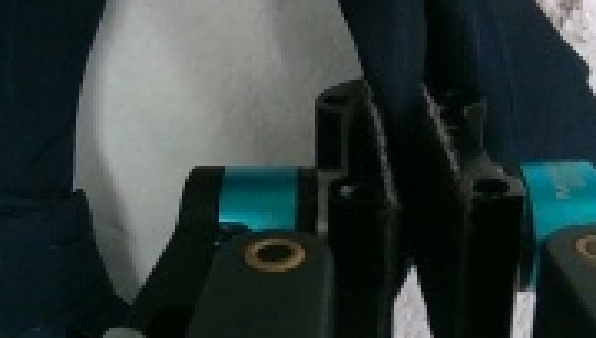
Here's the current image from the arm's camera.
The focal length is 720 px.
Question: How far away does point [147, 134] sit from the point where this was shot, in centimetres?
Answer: Roughly 11.6 cm from the viewpoint.

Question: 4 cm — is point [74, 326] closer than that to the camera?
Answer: No.

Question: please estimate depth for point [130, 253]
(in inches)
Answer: About 4.6 in.

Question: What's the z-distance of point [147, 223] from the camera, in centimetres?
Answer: 11.8 cm, roughly.

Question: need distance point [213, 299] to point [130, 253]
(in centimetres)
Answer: About 5.5 cm.

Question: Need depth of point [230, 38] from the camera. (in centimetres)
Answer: Estimated at 11.5 cm.

